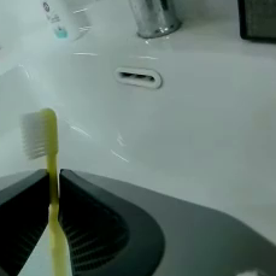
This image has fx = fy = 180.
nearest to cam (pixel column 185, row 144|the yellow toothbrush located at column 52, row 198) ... the yellow toothbrush located at column 52, row 198
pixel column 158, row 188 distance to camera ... 22.8 cm
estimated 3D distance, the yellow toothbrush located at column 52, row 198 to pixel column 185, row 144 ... 13.5 cm
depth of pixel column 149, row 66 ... 16.5 cm
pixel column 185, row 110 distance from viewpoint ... 17.2 cm
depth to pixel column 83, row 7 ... 26.0 cm
